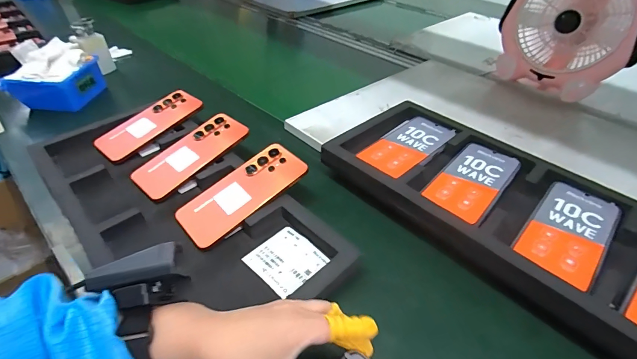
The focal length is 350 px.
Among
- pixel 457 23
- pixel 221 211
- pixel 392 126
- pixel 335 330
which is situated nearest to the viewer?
pixel 335 330

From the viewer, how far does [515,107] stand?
27.32 inches

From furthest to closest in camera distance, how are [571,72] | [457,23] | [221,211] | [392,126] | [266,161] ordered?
[457,23] > [571,72] > [392,126] > [266,161] > [221,211]

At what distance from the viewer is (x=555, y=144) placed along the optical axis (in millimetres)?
586

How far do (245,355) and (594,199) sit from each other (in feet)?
1.51

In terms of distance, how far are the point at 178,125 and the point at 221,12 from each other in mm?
967

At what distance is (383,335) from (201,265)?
214 millimetres

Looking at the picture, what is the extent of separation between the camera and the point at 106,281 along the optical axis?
0.878 ft

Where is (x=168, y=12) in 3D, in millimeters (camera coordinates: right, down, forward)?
(-570, -634, 1326)

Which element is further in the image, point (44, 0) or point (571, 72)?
point (44, 0)

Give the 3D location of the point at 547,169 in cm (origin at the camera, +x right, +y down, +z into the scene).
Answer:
(31.7, -1.4, 48.1)

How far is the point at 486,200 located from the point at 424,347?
20.0 centimetres

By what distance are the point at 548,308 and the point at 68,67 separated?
2.707 ft

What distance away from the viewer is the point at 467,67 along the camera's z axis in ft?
2.77

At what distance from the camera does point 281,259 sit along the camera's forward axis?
0.41 metres

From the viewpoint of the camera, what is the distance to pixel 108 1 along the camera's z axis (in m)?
1.28

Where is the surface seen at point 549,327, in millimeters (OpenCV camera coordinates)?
(235, 150, 353)

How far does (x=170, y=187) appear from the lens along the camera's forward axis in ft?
1.57

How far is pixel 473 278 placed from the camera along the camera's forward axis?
1.308ft

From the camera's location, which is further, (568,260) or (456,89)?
(456,89)

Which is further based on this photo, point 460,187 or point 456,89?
point 456,89

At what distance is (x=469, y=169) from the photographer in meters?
0.49

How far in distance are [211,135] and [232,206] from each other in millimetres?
155
